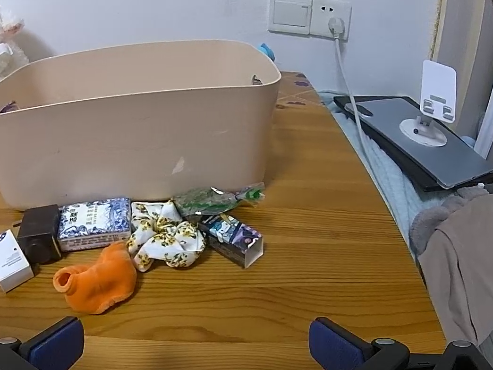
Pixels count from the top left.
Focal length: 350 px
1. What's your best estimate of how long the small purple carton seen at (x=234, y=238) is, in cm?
5.5
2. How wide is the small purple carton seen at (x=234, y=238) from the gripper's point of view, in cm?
3.1
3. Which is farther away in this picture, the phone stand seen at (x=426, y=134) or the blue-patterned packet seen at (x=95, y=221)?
phone stand
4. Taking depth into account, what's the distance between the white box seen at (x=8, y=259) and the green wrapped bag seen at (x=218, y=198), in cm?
18.8
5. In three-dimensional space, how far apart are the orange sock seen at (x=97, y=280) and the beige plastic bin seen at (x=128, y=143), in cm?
11.8
